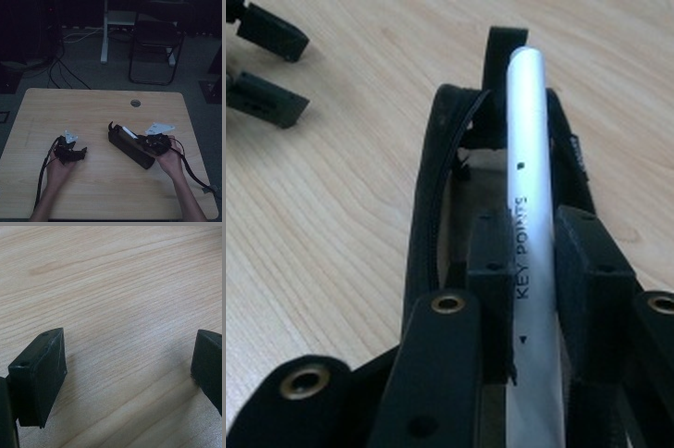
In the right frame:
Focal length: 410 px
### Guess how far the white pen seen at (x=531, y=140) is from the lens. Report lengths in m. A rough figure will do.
0.13

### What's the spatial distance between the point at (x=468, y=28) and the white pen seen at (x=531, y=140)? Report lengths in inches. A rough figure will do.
10

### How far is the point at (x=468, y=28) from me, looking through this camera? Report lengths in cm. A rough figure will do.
33

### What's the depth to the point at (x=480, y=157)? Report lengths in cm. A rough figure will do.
26

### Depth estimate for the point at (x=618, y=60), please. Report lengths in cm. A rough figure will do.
31

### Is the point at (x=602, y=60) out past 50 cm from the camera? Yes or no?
No.

